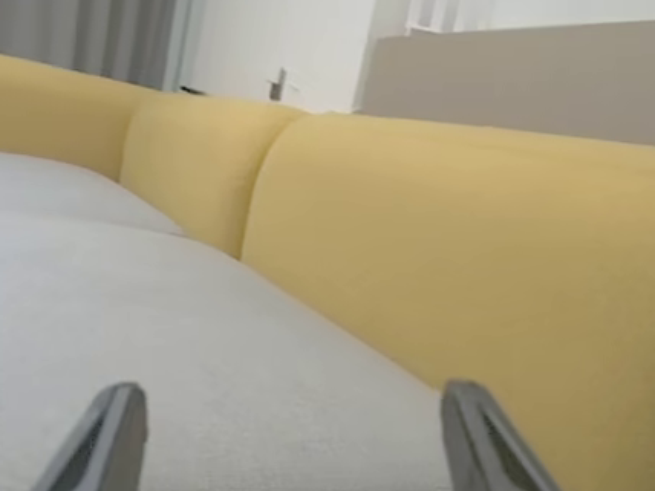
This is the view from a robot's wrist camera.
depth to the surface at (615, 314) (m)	0.751
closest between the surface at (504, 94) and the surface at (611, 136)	surface at (611, 136)
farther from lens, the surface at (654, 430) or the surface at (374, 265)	surface at (374, 265)
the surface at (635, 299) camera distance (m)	0.738
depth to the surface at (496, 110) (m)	1.464
